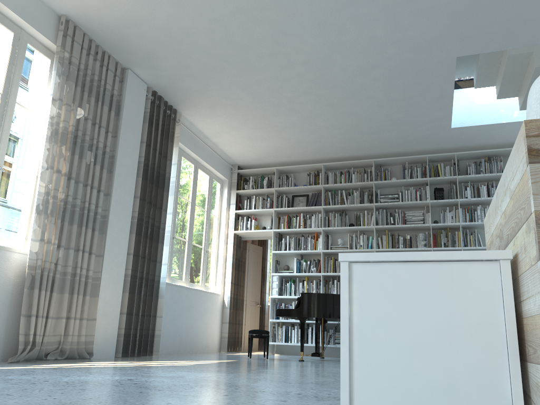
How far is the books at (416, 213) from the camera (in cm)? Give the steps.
Edge pixels: (405, 213), (424, 212)
Real size ≈ 29.9 cm
Size in the image = sqrt((424 - 405)^2 + (213 - 212)^2) = 19 px
Focal length ≈ 470 px
Distance from the camera = focal length * real size / size in the image = 470 * 29.9 / 19 = 739.6 cm
